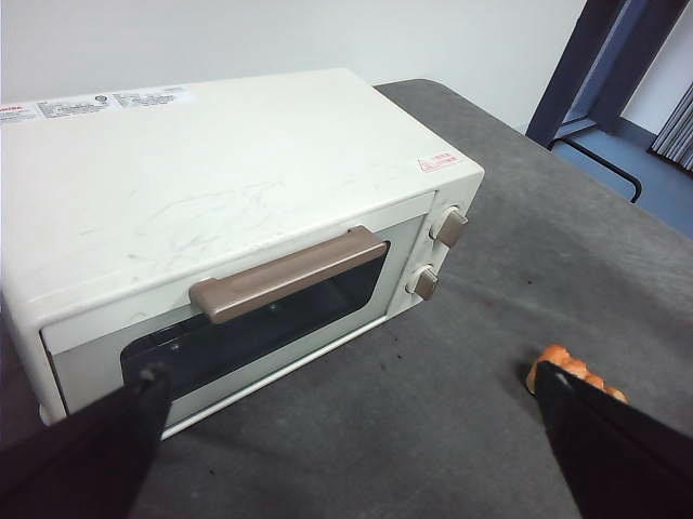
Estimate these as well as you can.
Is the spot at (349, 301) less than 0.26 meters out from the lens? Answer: No.
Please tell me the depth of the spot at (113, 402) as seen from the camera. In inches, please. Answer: 3.9 inches.
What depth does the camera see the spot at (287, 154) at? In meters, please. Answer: 0.384 meters.
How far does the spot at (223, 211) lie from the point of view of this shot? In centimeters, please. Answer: 31.8 centimeters.
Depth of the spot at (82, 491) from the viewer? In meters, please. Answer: 0.088 meters.
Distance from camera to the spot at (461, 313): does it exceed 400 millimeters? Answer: Yes.
